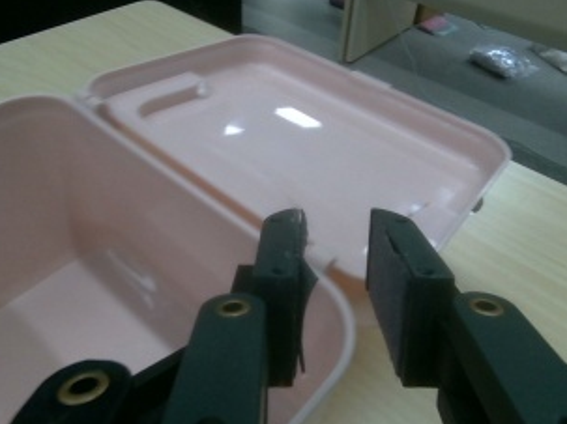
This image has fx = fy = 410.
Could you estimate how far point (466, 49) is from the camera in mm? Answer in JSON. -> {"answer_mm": 1781}
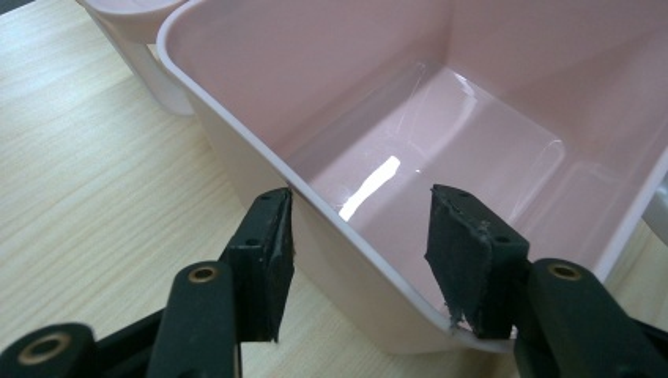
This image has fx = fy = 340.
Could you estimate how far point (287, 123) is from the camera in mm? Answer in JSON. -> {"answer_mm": 224}
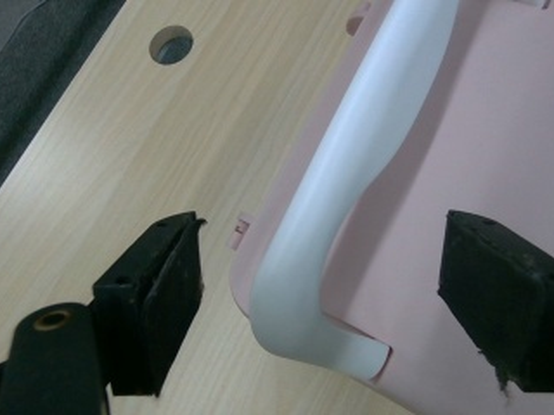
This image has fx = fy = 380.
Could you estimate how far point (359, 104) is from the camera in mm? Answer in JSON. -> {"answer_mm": 112}
